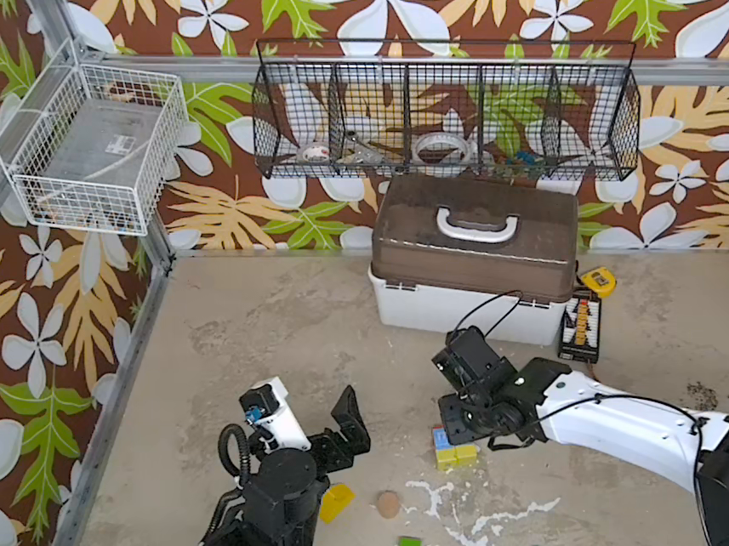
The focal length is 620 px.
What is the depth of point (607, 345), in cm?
109.5
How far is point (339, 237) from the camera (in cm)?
124.6
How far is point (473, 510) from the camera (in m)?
0.91
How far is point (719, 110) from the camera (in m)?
1.03
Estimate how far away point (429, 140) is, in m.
1.00
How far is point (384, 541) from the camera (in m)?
0.88
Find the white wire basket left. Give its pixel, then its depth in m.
(99, 148), 0.873 m
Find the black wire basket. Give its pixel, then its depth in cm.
(409, 110), 98.5 cm
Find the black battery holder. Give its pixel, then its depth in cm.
(581, 323), 110.3 cm
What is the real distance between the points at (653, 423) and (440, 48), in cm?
65.4
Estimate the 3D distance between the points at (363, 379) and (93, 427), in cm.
45.6
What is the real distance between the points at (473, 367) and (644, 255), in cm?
69.0
